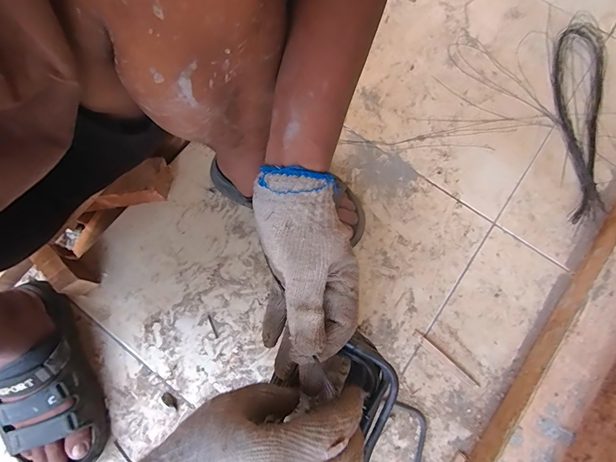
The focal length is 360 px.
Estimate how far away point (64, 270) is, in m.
0.504
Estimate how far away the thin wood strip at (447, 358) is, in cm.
52.2
